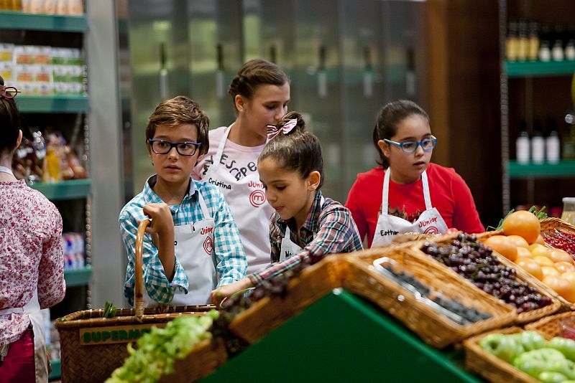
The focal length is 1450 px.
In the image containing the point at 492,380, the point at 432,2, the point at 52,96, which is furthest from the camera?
the point at 432,2

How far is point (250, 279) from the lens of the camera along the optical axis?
4.01 meters

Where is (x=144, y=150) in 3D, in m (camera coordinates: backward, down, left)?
(-9.97, -0.28, 0.98)

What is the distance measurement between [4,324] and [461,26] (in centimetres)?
836

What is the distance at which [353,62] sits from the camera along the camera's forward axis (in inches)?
474

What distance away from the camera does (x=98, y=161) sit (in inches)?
369

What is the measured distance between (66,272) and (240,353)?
546 cm

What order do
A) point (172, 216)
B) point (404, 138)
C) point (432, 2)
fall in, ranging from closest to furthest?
point (172, 216) → point (404, 138) → point (432, 2)

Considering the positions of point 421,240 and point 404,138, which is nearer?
point 421,240

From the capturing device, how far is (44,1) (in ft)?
28.9

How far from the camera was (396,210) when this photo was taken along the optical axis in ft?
19.9

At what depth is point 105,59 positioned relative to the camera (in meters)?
9.39

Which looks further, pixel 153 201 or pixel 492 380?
pixel 153 201

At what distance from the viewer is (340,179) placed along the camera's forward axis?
1192 cm

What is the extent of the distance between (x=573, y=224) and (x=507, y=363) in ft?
10.4

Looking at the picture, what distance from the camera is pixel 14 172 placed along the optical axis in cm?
858

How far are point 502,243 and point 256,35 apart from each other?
6728mm

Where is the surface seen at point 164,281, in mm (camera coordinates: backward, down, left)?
(-4752, 296, 404)

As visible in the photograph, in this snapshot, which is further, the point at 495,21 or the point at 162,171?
the point at 495,21

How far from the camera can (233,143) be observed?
20.8 feet

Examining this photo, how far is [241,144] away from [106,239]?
10.3ft

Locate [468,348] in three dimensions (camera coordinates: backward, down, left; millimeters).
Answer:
(-3175, 346, -396)

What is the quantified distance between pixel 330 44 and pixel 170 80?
190 cm
